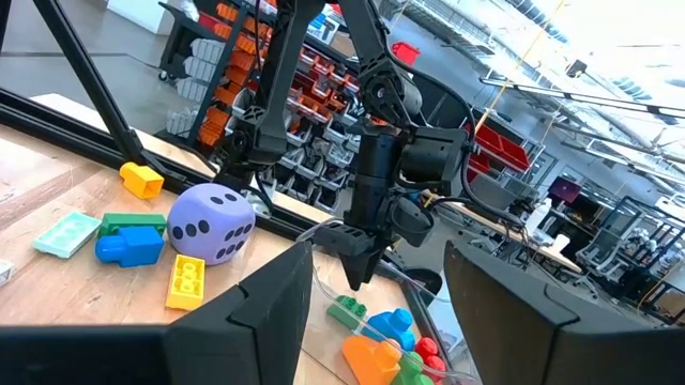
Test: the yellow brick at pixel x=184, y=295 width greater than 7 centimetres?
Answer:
no
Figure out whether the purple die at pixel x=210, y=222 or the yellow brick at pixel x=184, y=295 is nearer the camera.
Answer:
It's the yellow brick.
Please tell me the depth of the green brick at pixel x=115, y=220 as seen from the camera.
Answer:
I'd estimate 37.8 centimetres.
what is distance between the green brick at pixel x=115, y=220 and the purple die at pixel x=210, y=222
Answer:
They're about 10.0 centimetres apart.
